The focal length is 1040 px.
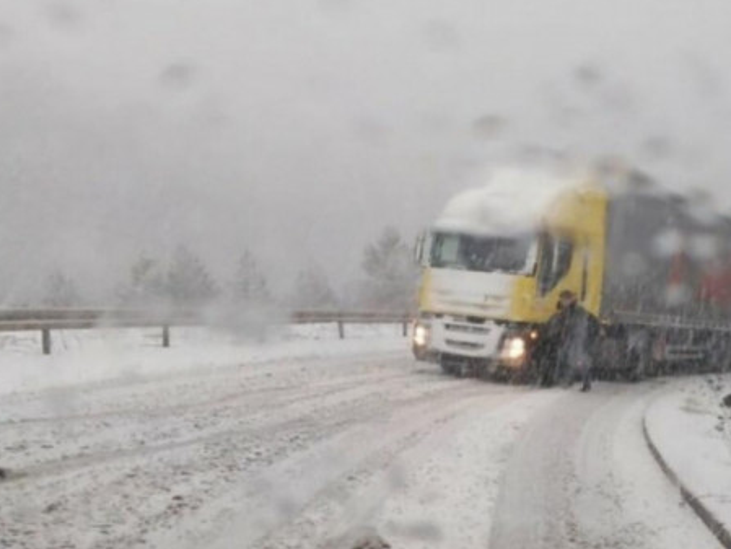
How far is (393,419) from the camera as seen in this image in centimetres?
1207

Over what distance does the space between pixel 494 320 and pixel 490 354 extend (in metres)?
0.60

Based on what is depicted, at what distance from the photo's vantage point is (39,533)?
617 centimetres

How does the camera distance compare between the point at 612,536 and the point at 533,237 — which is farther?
the point at 533,237

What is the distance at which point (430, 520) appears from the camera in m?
7.02

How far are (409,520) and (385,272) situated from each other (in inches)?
1089

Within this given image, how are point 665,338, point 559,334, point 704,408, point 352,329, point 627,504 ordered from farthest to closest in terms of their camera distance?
point 352,329 → point 665,338 → point 559,334 → point 704,408 → point 627,504

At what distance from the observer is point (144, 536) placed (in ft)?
20.5

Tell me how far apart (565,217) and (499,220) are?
128cm

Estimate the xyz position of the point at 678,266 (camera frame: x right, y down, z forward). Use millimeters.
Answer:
(6949, -182, 22733)

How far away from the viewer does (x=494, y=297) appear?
18.0 m

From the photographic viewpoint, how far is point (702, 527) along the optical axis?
720 centimetres

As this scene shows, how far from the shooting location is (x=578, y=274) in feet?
61.9

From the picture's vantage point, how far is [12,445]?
29.7 ft

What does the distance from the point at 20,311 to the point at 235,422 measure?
7958 mm

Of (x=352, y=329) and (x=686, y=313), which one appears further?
(x=352, y=329)

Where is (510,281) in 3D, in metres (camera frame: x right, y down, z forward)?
(2.52, 0.11, 17.94)

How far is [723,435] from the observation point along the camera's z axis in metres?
11.7

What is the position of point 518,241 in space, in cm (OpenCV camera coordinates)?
(269, -57, 1814)

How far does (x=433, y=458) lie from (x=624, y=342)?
12.2 meters

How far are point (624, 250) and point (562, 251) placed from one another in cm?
224

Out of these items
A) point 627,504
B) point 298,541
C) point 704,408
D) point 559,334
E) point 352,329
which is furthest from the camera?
point 352,329
